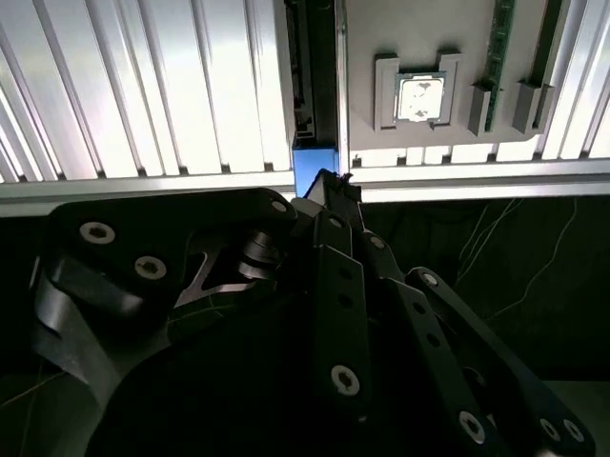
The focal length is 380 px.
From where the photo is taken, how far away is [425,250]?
1.374 m

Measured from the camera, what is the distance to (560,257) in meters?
1.388

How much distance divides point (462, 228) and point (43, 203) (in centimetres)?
126.3

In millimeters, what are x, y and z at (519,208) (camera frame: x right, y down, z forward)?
(745, -61, 1288)

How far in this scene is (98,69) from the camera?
0.990 ft

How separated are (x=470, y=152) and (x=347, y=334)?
29.9 cm

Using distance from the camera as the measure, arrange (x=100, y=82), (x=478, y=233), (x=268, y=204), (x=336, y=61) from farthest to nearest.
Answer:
(x=478, y=233) → (x=100, y=82) → (x=336, y=61) → (x=268, y=204)

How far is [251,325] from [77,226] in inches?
1.53

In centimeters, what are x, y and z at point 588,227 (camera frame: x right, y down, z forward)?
(100.9, 0.1, 132.0)

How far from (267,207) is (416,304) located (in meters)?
0.049

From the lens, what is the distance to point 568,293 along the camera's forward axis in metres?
1.476

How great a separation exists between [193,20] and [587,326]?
1.910 metres

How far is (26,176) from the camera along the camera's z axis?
13.97 inches

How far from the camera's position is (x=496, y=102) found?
27.4 centimetres

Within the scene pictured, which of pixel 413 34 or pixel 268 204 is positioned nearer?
pixel 268 204

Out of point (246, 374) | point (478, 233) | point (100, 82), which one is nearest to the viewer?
point (246, 374)

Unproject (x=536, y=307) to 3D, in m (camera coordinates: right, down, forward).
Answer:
(0.946, 0.331, 1.518)

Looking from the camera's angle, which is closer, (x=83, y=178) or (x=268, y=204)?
(x=268, y=204)

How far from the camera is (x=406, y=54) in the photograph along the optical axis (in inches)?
11.07

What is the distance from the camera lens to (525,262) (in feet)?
4.598

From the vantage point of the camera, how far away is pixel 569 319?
1554 mm

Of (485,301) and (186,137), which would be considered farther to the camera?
(485,301)

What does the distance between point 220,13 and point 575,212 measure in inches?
56.33
